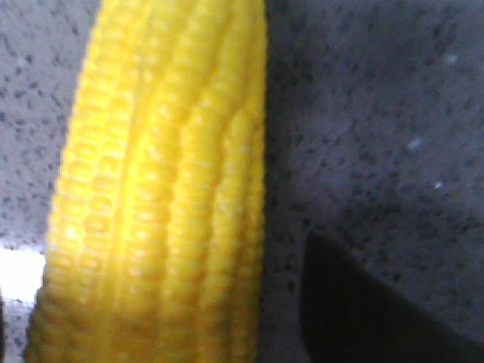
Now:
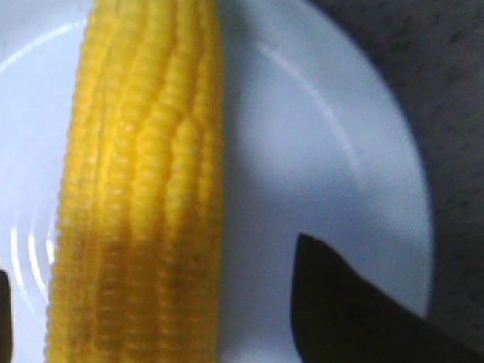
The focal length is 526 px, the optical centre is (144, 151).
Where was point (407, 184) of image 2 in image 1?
out of view
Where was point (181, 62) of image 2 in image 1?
moved
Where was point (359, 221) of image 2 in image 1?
out of view
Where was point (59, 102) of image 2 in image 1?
out of view
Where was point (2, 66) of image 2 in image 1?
out of view
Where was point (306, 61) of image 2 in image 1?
out of view
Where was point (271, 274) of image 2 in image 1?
out of view
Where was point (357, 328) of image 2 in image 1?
on the gripper
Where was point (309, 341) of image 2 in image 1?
on the gripper
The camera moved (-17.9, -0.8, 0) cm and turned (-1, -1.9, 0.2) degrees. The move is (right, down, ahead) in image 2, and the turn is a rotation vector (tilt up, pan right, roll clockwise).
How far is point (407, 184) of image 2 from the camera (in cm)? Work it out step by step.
Match in image 1: out of view, so can't triangulate
Depth by eye ≈ 15.2 cm
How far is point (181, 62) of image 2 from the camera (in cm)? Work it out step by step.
Match in image 1: it moved, so can't triangulate
Depth by eye ≈ 13.5 cm
